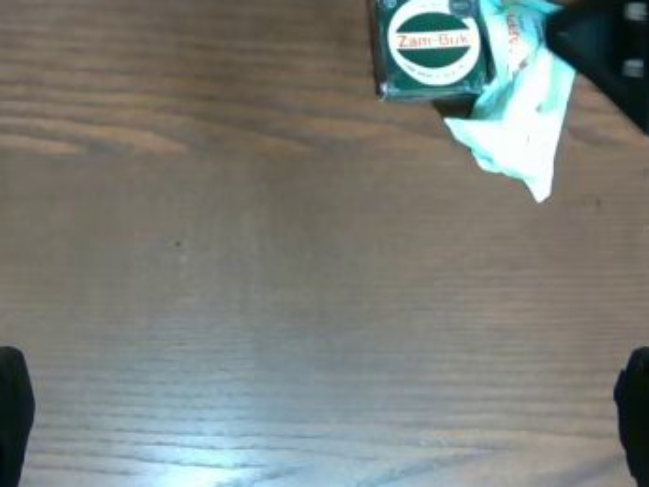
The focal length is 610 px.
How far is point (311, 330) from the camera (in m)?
0.354
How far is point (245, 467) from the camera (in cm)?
33.8
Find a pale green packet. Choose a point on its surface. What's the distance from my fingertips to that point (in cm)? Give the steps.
Where the fingertips would meet: at (313, 385), depth ≈ 9.5 cm
Pale green packet: at (511, 130), depth ≈ 34.6 cm
Forward = object depth - fingertip depth = 34.6 - 9.5 = 25.1 cm
Right of the fingertips ≈ 11.0 cm
Down from the fingertips ≈ -5.6 cm
Straight-line distance = √(forward² + right² + down²) = √(25.1² + 11.0² + (-5.6)²) = 28.0 cm
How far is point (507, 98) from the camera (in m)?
0.351
